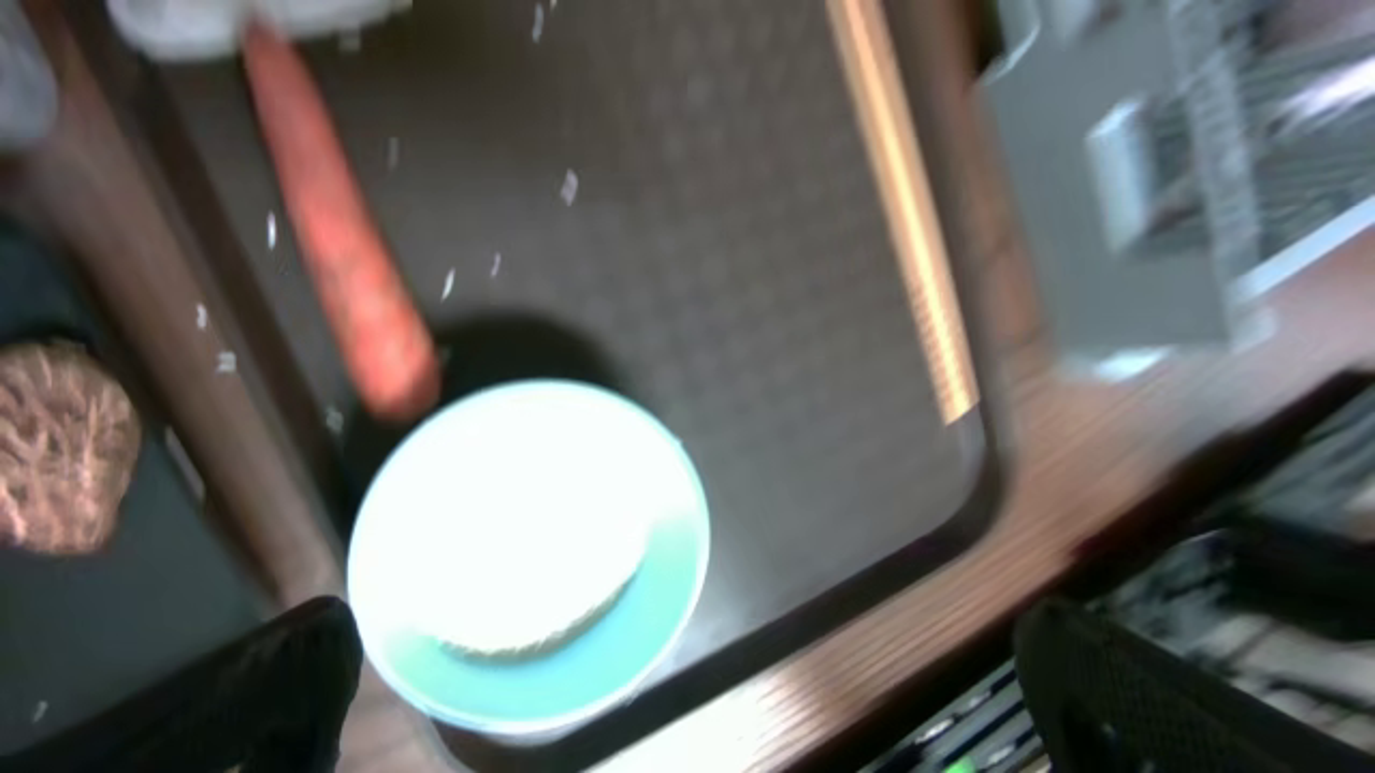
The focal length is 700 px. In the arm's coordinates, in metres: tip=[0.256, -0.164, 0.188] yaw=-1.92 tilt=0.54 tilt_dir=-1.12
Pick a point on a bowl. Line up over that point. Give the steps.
Bowl: pixel (538, 694)
Where the gripper would land: (506, 444)
Gap right in the image ~ 0.009 m
Gap up in the image ~ -0.091 m
Image right, in the arm's axes = (cos(yaw), sin(yaw)) = (cos(-1.92), sin(-1.92)) = (-0.342, -0.940)
Image up, in the arm's axes = (-sin(yaw), cos(yaw)) = (0.940, -0.342)
Move = gap right * image right + gap up * image up = 0.009 * (-0.342, -0.940) + (-0.091) * (0.940, -0.342) = (-0.089, 0.023) m
Goal = tip + move = (0.256, -0.164) + (-0.089, 0.023) = (0.167, -0.141) m
Length of the move = sqrt((-0.089)**2 + 0.023**2) = 0.092 m
Lined up before the move (within 0.02 m)? 0.092 >= 0.02, so no
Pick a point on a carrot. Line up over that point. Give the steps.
Carrot: pixel (383, 342)
Where the gripper would land: (506, 444)
Gap right in the image ~ -0.040 m
Gap up in the image ~ 0.037 m
Image right, in the arm's axes = (cos(yaw), sin(yaw)) = (cos(-1.92), sin(-1.92)) = (-0.342, -0.940)
Image up, in the arm's axes = (-sin(yaw), cos(yaw)) = (0.940, -0.342)
Move = gap right * image right + gap up * image up = -0.040 * (-0.342, -0.940) + 0.037 * (0.940, -0.342) = (0.048, 0.025) m
Goal = tip + move = (0.256, -0.164) + (0.048, 0.025) = (0.304, -0.139) m
Length of the move = sqrt(0.048**2 + 0.025**2) = 0.054 m
Lined up before the move (within 0.02 m)? 0.054 >= 0.02, so no
